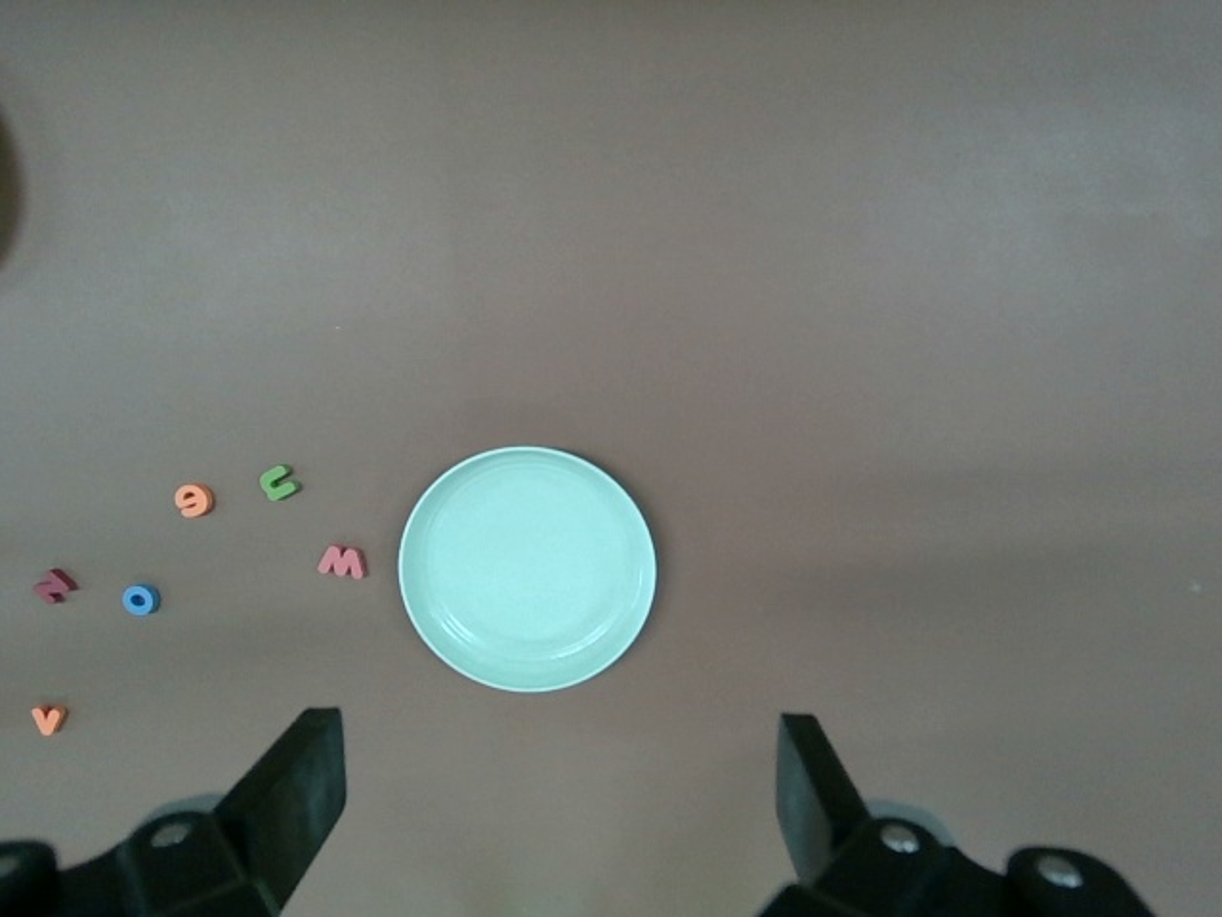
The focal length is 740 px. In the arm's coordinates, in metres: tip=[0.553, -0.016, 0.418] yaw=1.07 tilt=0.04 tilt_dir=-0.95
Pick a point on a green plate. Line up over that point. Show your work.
Green plate: at (529, 566)
Going straight down, the gripper lands at: (605, 457)
Offset right in the picture ≈ -0.062 m
Offset up in the picture ≈ -0.086 m
Picture right, in the arm's axes = (cos(yaw), sin(yaw)) = (cos(1.07), sin(1.07)) = (0.480, 0.877)
Picture up, in the arm's axes = (-sin(yaw), cos(yaw)) = (-0.877, 0.480)
Move = offset right × picture right + offset up × picture up = -0.062 × (0.480, 0.877) + (-0.086) × (-0.877, 0.480) = (0.046, -0.096) m
Goal = tip + move = (0.553, -0.016) + (0.046, -0.096) = (0.599, -0.112) m
Length of the move = √(0.046² + (-0.096)²) = 0.106 m
Lined up to begin with (within 0.02 m)? 0.106 ≥ 0.02, so no
